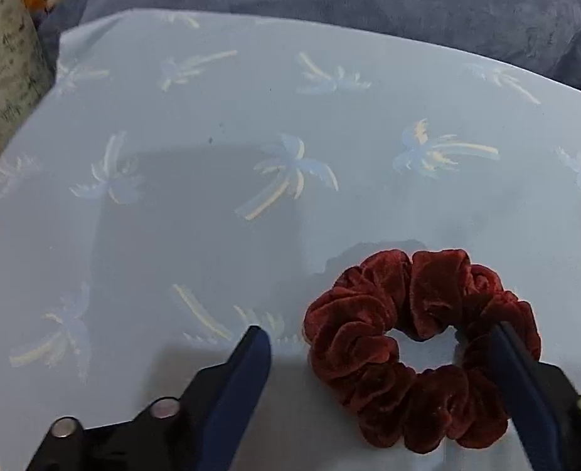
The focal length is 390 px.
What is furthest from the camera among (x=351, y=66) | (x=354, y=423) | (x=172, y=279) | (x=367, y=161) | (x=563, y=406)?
(x=351, y=66)

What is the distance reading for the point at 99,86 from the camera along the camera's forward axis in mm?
222

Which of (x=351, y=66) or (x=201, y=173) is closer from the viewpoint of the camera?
(x=201, y=173)

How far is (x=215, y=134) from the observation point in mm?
190

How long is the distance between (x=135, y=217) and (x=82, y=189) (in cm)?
4.1

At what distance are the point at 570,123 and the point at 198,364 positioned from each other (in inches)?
9.86

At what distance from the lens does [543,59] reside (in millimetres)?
409

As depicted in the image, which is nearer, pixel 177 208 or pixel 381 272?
pixel 381 272

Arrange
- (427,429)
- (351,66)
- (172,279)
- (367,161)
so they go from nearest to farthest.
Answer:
(427,429) < (172,279) < (367,161) < (351,66)

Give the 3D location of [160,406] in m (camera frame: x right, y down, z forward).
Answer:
(-0.031, 0.038, 0.078)

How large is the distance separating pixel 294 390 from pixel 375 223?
7.6cm

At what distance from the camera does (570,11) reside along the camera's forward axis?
0.363m

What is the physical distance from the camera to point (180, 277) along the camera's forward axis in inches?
5.85

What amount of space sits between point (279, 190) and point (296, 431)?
100 mm

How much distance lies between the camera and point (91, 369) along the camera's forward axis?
129 millimetres

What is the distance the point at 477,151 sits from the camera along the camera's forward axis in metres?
0.178

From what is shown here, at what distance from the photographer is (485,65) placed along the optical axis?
0.735 ft

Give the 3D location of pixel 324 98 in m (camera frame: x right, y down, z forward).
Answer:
(0.016, -0.075, 0.202)

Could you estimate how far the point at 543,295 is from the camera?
13.5 cm

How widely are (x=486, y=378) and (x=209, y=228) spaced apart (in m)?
0.119

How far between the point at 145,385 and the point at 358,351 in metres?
0.079

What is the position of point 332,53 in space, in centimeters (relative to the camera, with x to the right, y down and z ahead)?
(2.2, -11.6, 22.6)

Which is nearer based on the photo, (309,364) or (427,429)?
(427,429)
